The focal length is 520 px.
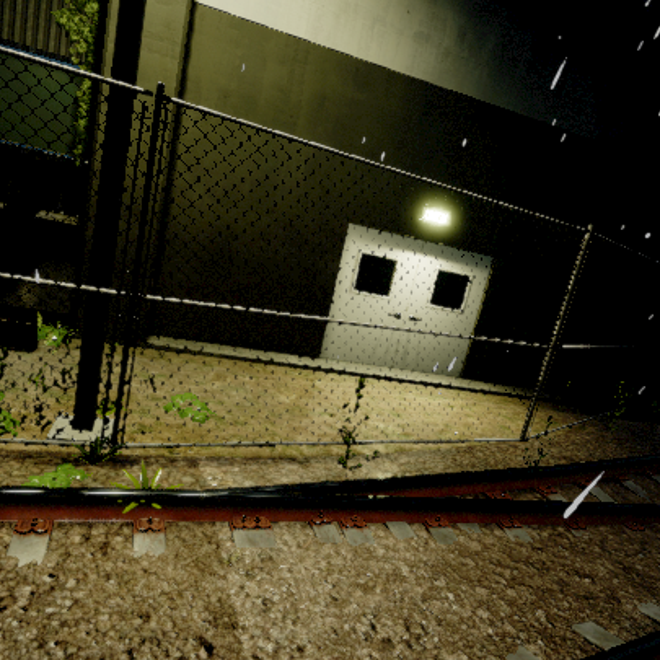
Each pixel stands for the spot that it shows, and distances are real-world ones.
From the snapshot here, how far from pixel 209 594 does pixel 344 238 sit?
6877 millimetres

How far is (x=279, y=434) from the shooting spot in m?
6.09

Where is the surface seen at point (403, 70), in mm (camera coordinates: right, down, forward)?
(1220, -4217, 8722)

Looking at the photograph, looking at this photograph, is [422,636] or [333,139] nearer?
[422,636]

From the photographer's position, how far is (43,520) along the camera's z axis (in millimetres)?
3370

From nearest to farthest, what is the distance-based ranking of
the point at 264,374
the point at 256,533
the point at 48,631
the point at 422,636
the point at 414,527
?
the point at 48,631 < the point at 422,636 < the point at 256,533 < the point at 414,527 < the point at 264,374

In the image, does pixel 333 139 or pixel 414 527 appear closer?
pixel 414 527

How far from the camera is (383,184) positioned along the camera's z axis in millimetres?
9089

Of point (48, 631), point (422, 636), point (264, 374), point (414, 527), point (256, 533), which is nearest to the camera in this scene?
point (48, 631)

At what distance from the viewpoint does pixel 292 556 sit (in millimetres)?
3616

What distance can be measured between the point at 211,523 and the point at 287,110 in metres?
6.73

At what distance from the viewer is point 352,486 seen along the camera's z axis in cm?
438

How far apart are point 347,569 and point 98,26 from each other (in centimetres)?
938

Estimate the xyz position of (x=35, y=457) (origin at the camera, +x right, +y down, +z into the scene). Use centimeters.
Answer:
(-244, 107, 437)

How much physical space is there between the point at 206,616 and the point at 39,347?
5585mm

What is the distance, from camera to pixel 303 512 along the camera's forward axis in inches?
160

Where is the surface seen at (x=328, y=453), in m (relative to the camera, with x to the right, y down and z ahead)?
(-0.01, 1.42, 5.84)

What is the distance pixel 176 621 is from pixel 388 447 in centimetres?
388

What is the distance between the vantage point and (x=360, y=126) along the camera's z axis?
8.77 m

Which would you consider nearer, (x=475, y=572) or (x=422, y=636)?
(x=422, y=636)

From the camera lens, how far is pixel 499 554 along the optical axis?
13.7 ft

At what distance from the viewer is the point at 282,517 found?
157 inches

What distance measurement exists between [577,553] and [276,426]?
3480 millimetres
